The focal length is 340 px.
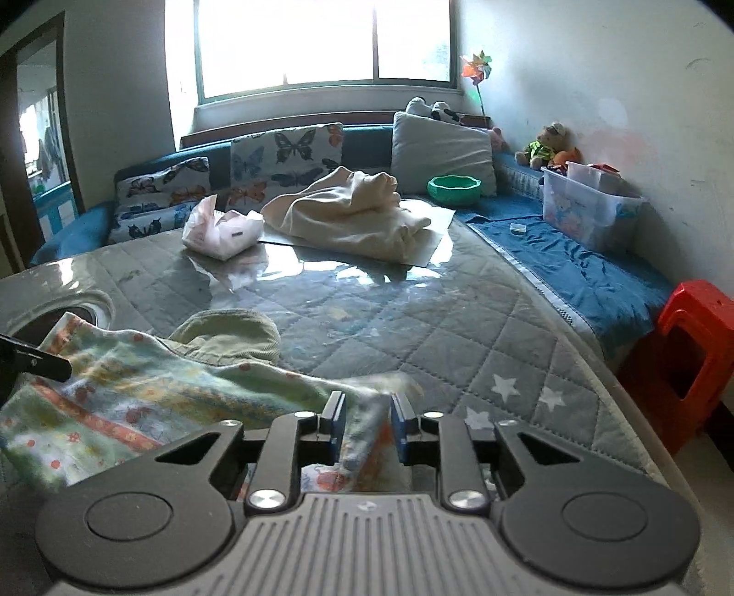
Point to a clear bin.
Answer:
(592,206)

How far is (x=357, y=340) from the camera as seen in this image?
293mm

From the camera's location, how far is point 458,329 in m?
0.303

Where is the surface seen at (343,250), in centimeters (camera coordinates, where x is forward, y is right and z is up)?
(42.8, -3.2, 8.0)

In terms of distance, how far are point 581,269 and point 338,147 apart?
1.374 metres

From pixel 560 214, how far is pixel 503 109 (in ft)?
3.629

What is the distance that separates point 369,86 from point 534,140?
4.429 ft

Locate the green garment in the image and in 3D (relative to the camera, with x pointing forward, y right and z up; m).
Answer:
(229, 334), at (0.267, -0.116, -0.018)

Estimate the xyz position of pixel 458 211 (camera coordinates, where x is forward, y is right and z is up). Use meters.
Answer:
(1.477, 0.411, 0.465)

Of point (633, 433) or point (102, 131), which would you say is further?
point (102, 131)

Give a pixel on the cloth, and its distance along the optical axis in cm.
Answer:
[137, 389], 20.3 cm

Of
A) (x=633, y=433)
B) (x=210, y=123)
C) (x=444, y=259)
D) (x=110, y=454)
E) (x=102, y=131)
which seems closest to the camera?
(x=110, y=454)

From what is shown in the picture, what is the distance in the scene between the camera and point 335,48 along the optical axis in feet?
6.999

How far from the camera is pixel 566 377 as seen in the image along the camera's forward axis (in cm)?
24.6

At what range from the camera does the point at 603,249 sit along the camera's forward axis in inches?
44.20

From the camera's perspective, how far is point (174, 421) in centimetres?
18.7

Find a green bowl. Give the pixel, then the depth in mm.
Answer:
[454, 188], 1497 mm

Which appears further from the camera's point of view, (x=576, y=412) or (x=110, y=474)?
(x=576, y=412)

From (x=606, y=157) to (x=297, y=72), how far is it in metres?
2.319

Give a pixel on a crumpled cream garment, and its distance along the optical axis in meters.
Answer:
[358,211], 0.469 meters

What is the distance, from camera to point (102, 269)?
1.465ft

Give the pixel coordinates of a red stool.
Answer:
(688, 357)

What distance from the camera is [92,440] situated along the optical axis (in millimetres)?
167
